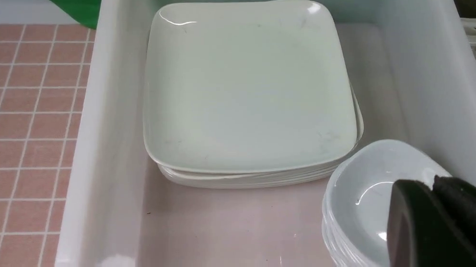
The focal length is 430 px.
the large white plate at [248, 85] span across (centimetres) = 24.6
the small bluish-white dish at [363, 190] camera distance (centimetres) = 44.9
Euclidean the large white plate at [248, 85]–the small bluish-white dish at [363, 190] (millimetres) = 188
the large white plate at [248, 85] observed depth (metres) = 0.538
